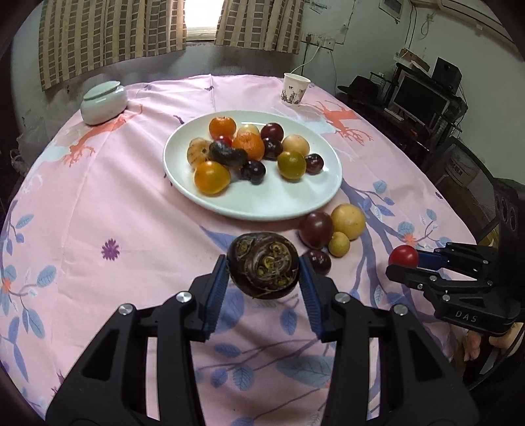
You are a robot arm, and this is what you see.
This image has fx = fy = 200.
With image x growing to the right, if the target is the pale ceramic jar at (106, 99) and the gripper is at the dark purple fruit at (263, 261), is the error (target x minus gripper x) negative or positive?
Negative
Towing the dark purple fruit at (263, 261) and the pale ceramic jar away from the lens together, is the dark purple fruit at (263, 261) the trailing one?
Yes
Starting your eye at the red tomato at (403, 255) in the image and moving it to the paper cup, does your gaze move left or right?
Left
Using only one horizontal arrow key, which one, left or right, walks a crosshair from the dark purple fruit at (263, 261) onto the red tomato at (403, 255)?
Right
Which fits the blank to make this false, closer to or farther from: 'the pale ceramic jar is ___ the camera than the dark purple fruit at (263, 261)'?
Closer to
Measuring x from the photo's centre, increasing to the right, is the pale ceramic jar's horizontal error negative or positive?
Negative
